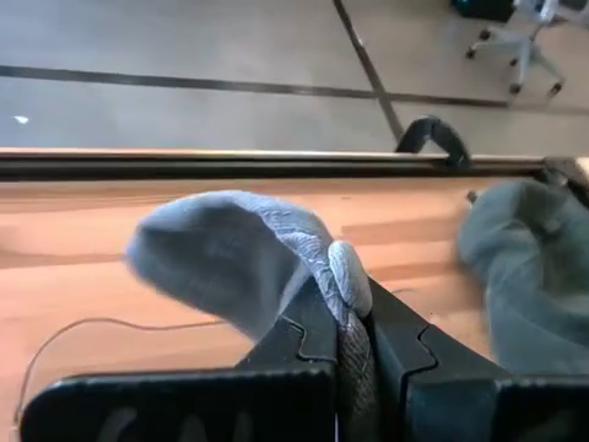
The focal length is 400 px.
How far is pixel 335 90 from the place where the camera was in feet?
6.802

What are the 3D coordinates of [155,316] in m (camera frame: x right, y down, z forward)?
(-0.117, 0.081, 0.342)

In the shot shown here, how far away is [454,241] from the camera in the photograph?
460 millimetres

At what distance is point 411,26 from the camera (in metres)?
2.702

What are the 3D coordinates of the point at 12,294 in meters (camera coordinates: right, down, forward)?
(-0.227, 0.059, 0.330)

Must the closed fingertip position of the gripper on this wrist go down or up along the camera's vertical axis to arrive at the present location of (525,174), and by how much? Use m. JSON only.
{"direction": "up", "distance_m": 0.087}

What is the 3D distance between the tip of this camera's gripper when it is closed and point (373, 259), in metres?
0.321

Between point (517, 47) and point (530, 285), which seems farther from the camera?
point (517, 47)

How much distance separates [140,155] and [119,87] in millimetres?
1536

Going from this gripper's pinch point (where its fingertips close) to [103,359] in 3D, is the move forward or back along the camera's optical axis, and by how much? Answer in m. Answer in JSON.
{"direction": "forward", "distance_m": 0.205}

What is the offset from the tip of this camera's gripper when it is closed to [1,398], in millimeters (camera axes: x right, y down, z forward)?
(-221, 105, 177)

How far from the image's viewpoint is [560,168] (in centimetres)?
55.4

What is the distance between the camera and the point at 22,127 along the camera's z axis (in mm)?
1530

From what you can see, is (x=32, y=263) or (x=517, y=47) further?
(x=517, y=47)

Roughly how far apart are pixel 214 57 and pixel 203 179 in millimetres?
1794

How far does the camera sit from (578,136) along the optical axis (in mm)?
2265

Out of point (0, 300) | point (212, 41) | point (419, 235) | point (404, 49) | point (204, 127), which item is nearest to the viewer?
point (0, 300)

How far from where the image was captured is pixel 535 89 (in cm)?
249.1

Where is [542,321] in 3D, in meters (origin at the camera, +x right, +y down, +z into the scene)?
(0.239, 0.096, 0.365)

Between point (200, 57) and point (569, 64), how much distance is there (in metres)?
2.607

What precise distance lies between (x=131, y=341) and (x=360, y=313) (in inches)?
11.53

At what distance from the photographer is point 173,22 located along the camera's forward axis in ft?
6.996

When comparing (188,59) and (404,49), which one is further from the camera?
(404,49)

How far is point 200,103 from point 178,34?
54.6 cm

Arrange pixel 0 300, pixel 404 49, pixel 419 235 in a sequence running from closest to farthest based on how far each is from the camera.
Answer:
pixel 0 300
pixel 419 235
pixel 404 49

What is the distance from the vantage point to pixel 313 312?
0.079 meters

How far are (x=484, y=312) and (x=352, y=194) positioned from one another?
0.194 meters
